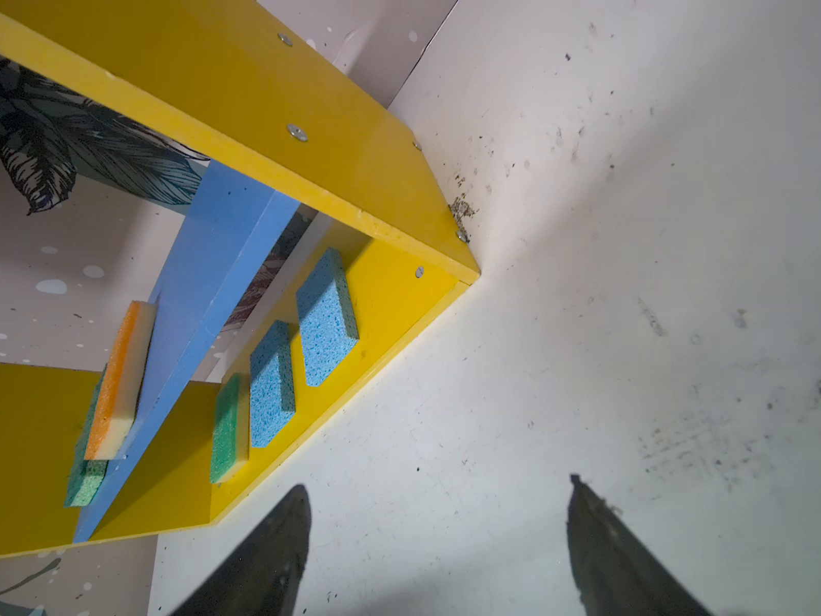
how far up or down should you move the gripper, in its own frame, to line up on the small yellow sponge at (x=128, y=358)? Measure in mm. Move 87 millimeters down.
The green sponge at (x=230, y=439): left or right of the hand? It's left for the green sponge at (x=230, y=439).
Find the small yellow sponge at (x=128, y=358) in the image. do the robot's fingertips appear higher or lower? The robot's fingertips are lower in the image.
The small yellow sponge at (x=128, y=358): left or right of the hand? It's left for the small yellow sponge at (x=128, y=358).
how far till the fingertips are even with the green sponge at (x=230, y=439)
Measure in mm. Approx. 252 millimeters.
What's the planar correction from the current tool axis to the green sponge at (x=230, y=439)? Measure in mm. Move 255 millimeters left and 247 millimeters down.
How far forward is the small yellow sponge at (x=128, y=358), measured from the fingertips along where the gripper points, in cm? Roughly 19 centimeters ahead of the tips.
